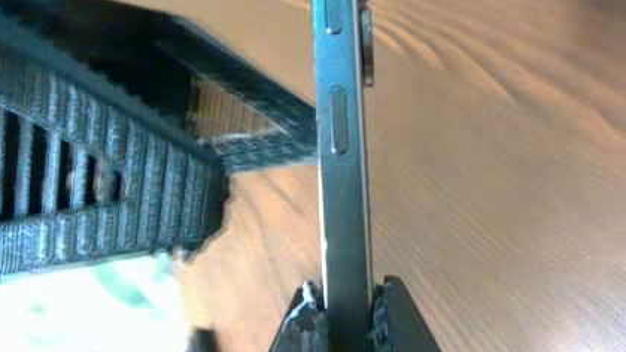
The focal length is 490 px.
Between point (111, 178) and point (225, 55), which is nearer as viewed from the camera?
point (111, 178)

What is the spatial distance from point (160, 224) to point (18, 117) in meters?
0.030

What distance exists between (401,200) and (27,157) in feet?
1.002

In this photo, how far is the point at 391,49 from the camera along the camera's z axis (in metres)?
0.423

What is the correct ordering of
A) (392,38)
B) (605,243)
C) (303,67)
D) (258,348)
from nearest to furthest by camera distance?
(605,243)
(392,38)
(258,348)
(303,67)

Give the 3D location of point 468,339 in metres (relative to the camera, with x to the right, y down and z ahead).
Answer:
(0.092, 0.096, 0.287)

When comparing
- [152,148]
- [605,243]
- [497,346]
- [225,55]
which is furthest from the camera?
[497,346]

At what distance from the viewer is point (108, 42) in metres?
0.158

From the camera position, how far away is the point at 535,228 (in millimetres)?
264

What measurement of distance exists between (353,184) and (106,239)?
0.137 feet

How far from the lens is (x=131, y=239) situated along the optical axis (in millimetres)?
81

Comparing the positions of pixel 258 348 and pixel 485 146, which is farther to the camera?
pixel 258 348

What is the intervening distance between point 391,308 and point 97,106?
2.29 inches

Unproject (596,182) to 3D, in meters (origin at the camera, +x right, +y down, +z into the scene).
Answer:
(0.146, 0.003, 0.241)

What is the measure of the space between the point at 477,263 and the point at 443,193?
0.186 ft

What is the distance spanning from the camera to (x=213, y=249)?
0.663 metres

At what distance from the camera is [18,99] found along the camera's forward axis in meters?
0.077

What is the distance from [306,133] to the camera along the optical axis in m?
0.166

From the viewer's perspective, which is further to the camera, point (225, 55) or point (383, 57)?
point (383, 57)

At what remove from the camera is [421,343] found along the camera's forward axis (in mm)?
71

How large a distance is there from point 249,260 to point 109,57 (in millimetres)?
424

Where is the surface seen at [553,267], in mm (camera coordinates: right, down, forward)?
(127, 48, 251)

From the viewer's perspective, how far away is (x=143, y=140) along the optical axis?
0.257 feet
